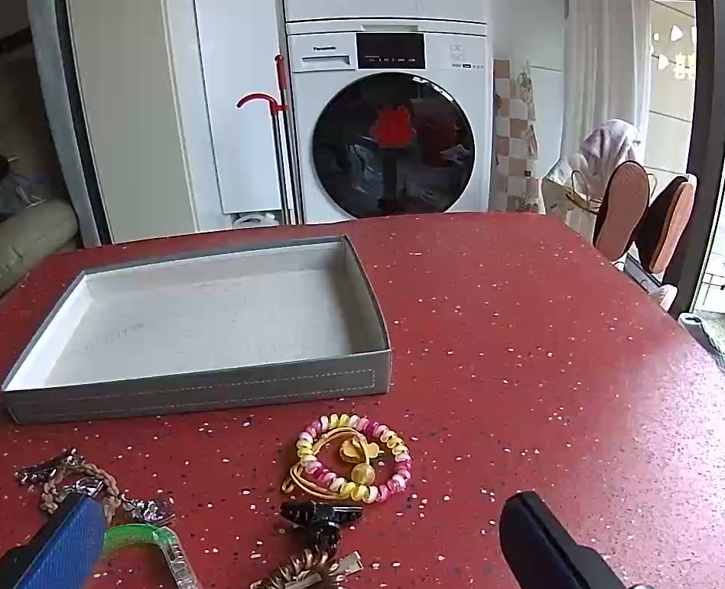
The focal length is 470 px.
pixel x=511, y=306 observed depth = 43 centimeters
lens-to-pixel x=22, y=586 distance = 5 centimeters
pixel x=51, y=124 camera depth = 101 centimeters
